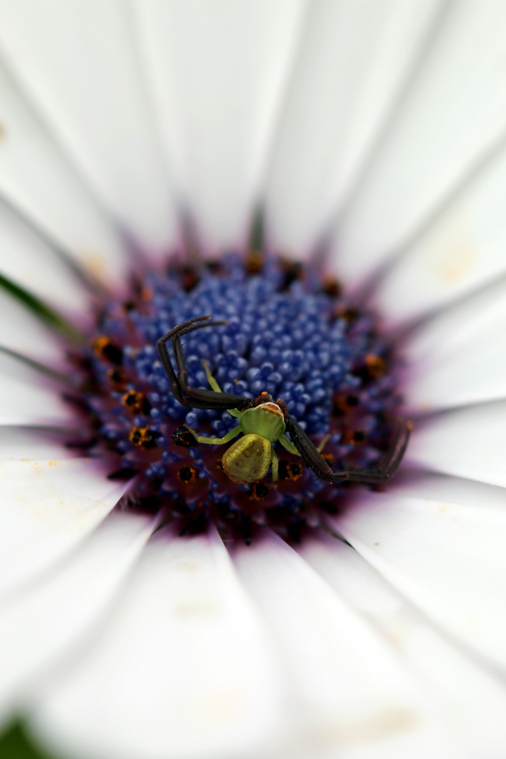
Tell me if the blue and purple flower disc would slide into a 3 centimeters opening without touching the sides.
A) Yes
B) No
A
